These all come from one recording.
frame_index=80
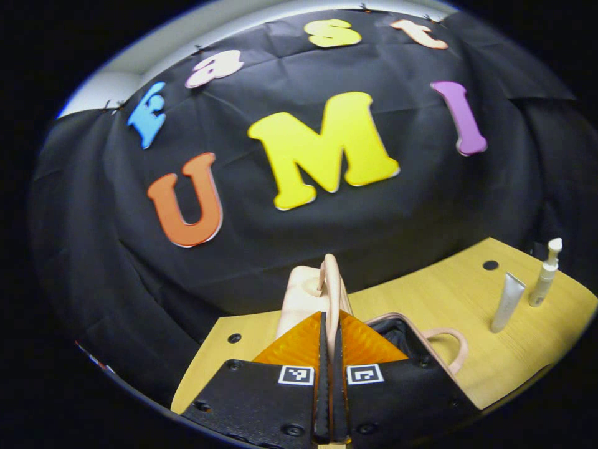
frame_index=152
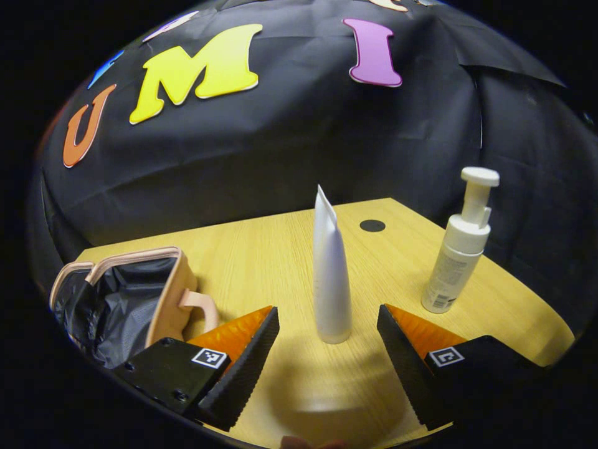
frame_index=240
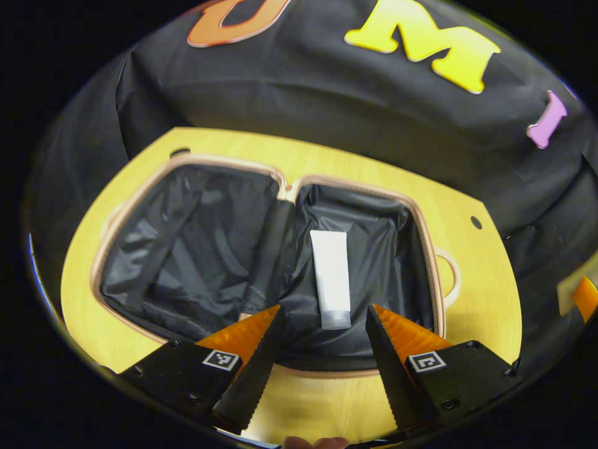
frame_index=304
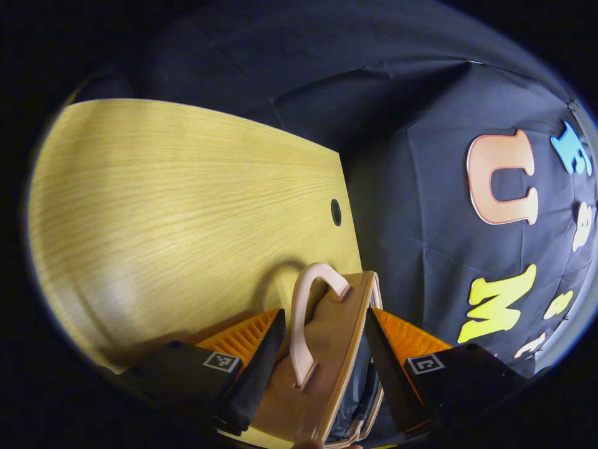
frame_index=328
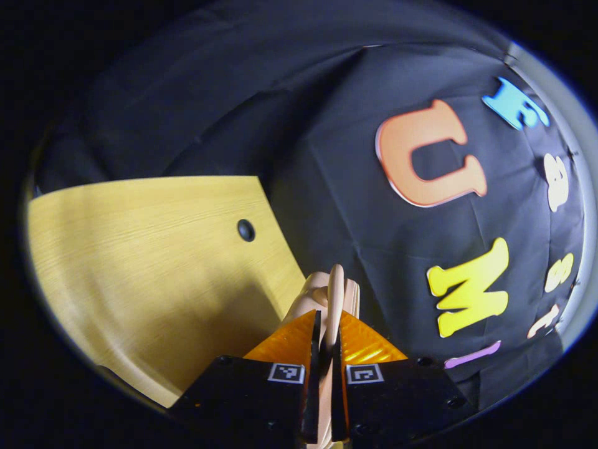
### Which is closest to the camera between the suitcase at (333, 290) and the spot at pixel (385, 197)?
The suitcase at (333, 290).

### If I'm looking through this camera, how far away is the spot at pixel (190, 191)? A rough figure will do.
32 centimetres.

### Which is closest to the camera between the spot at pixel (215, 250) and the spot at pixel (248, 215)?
The spot at pixel (215, 250).

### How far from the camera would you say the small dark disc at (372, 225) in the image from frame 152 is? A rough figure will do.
39 centimetres.

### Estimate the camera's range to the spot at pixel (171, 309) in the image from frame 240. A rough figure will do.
17 centimetres.

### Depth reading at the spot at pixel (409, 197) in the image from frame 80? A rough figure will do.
52 centimetres.

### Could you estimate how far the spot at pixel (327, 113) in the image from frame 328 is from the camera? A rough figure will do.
43 centimetres.

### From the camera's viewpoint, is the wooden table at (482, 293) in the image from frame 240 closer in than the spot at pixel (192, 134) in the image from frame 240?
Yes.

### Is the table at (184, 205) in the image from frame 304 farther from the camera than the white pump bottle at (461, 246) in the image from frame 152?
No.

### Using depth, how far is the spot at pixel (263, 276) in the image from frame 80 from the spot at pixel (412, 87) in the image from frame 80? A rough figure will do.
88 centimetres.

